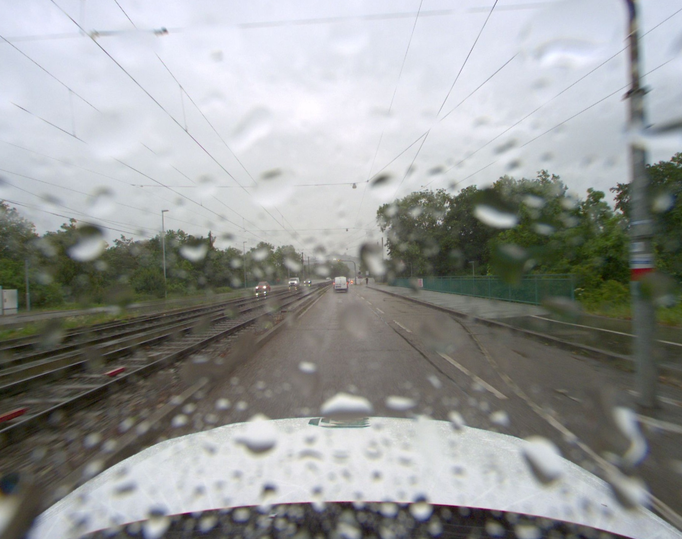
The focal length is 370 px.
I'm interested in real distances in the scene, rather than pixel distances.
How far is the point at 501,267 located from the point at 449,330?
1198 cm

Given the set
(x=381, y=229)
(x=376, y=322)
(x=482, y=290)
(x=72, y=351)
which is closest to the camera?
(x=72, y=351)

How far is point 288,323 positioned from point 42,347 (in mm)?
6904

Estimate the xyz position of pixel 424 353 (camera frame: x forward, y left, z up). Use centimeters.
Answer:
(748, -169, -168)

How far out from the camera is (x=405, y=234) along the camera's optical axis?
62.8 m

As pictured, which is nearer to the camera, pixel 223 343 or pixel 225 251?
pixel 223 343

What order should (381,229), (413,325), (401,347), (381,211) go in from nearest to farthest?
(401,347) < (413,325) < (381,211) < (381,229)

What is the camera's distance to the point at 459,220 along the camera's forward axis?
6345 centimetres

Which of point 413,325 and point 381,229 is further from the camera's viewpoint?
point 381,229

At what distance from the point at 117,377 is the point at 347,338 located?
16.8 feet

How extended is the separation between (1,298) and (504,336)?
1003 inches

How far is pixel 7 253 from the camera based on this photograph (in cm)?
4540

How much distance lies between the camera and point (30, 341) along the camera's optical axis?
33.4ft

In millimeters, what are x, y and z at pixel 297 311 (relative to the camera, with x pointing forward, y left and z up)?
(16004, 1881, -1816)

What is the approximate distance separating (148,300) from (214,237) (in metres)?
39.9

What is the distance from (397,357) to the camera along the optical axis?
281 inches

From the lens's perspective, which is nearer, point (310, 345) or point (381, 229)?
point (310, 345)

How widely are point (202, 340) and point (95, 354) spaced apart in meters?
2.46

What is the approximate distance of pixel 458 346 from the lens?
826cm

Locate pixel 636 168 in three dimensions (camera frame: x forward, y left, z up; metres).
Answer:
(4.37, -3.42, 1.15)

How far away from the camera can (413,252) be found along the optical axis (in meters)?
54.4

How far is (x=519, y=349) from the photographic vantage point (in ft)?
25.3

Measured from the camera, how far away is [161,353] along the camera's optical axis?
24.3ft
